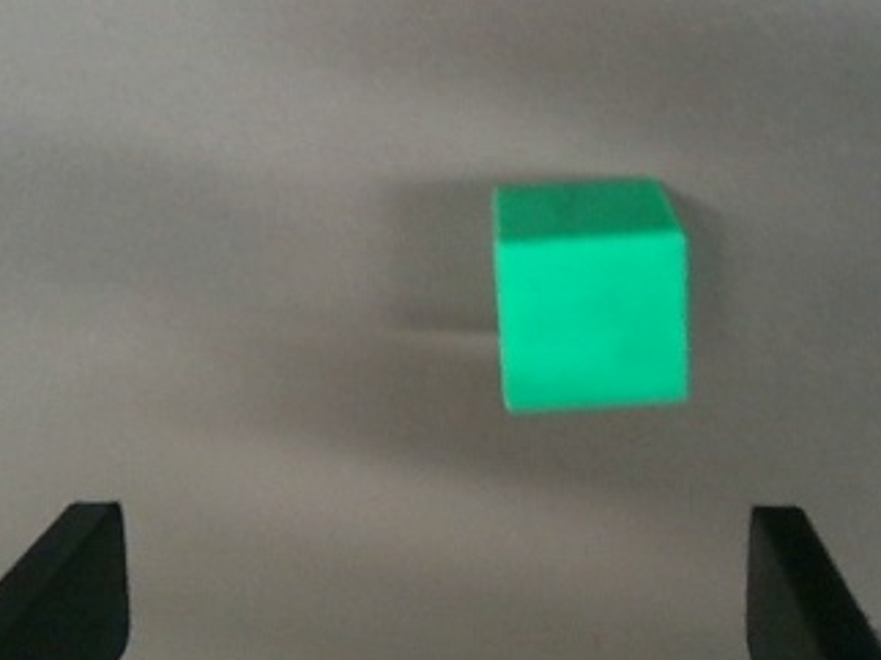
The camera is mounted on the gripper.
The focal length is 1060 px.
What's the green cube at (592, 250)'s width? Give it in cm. My estimate is 3.3 centimetres.
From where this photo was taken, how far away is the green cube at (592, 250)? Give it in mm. 185 millimetres.
